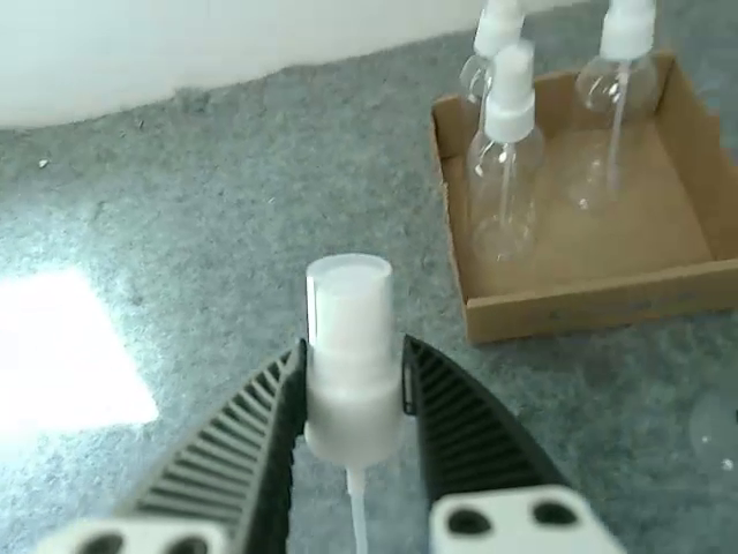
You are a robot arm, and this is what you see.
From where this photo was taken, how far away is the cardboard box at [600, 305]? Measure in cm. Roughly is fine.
28 cm.

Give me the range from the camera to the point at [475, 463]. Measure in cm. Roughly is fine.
It's roughly 9 cm from the lens.

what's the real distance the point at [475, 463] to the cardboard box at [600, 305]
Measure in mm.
Best guess: 225 mm.

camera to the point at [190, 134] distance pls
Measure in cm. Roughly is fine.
It's roughly 49 cm from the lens.

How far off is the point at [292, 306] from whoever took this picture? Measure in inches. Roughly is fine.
Approximately 14 in.

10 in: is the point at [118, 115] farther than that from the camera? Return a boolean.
True

